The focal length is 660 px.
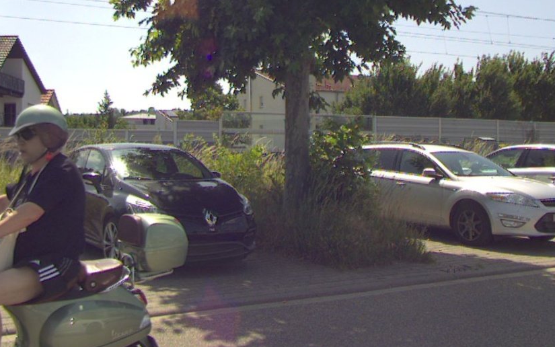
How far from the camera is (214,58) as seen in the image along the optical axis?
9.74 meters

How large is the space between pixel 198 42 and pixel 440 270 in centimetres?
531

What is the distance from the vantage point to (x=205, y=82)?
37.6 ft

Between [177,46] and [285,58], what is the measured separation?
352cm

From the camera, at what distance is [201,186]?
365 cm

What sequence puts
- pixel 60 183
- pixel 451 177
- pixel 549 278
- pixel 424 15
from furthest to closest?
1. pixel 451 177
2. pixel 424 15
3. pixel 549 278
4. pixel 60 183

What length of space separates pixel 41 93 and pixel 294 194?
4970cm

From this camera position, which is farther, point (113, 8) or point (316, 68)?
point (316, 68)

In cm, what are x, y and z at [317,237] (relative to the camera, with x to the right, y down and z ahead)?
(49, 76, 834)

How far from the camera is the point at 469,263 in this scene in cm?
849

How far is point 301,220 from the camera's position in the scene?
888 centimetres

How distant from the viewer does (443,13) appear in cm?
916

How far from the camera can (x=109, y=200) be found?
12.0ft

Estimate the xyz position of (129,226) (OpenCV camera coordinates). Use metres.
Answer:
(-0.77, 0.27, 3.39)

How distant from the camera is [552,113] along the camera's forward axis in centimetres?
5112

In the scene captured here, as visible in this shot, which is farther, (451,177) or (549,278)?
(451,177)

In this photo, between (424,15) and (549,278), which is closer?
(549,278)

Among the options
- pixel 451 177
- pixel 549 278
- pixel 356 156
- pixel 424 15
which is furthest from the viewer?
pixel 451 177

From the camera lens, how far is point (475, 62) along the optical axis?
49.0 metres

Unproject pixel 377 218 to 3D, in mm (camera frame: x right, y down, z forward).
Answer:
(1286, 556, 8907)

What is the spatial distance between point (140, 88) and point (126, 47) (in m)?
0.94

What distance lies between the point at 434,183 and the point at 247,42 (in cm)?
393

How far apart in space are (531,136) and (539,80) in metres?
6.63
